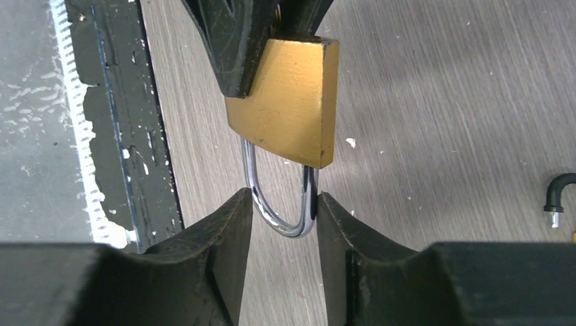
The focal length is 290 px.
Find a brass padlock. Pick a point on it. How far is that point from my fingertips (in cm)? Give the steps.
Where the fingertips would meet: at (283, 197), depth ≈ 14.9 cm
Brass padlock: at (282, 118), depth ≈ 12.2 cm
Forward = object depth − fingertip depth = 12.2 − 14.9 = -2.7 cm
Right of the fingertips ≈ 0.0 cm
Down from the fingertips ≈ -3.6 cm
Distance = √(forward² + right² + down²) = √((-2.7)² + 0.0² + (-3.6)²) = 4.5 cm
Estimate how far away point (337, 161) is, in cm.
26.5
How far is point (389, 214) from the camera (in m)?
0.252
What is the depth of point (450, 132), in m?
0.237
